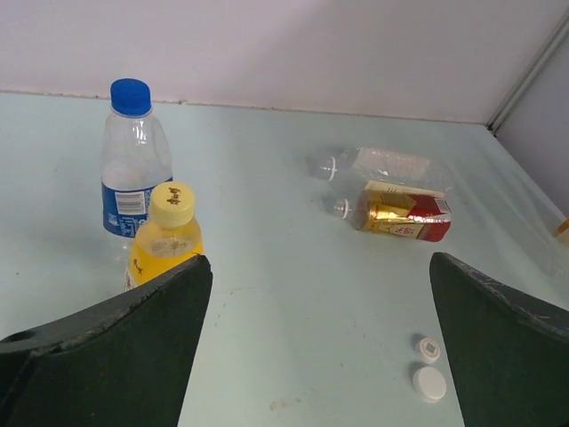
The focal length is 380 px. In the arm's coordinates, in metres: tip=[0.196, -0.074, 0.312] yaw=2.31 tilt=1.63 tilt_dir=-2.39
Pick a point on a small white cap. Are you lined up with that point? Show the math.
Small white cap: at (428, 380)
Going straight down, the gripper lands: below the image
Gap right in the image ≈ 0.226 m
Gap up in the image ≈ 0.078 m
Image right, in the arm's axes = (cos(yaw), sin(yaw)) = (cos(2.31), sin(2.31)) = (-0.674, 0.739)
Image up, in the arm's axes = (-sin(yaw), cos(yaw)) = (-0.739, -0.674)
Move = gap right * image right + gap up * image up = 0.226 * (-0.674, 0.739) + 0.078 * (-0.739, -0.674) = (-0.210, 0.114) m
Target = tip + move = (0.196, -0.074) + (-0.210, 0.114) = (-0.014, 0.040) m
Distance to move = sqrt((-0.210)^2 + 0.114^2) = 0.239 m
Lined up (within 0.02 m)? 0.239 >= 0.02, so no
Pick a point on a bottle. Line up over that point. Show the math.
Bottle: at (135, 168)
Going straight down, the gripper lands: below the image
Gap right in the image ≈ -0.131 m
Gap up in the image ≈ 0.179 m
Image right, in the arm's axes = (cos(yaw), sin(yaw)) = (cos(2.31), sin(2.31)) = (-0.674, 0.739)
Image up, in the arm's axes = (-sin(yaw), cos(yaw)) = (-0.739, -0.674)
Move = gap right * image right + gap up * image up = -0.131 * (-0.674, 0.739) + 0.179 * (-0.739, -0.674) = (-0.044, -0.217) m
Target = tip + move = (0.196, -0.074) + (-0.044, -0.217) = (0.152, -0.291) m
Distance to move = sqrt((-0.044)^2 + (-0.217)^2) = 0.221 m
Lined up already (within 0.02 m)? 0.221 >= 0.02, so no
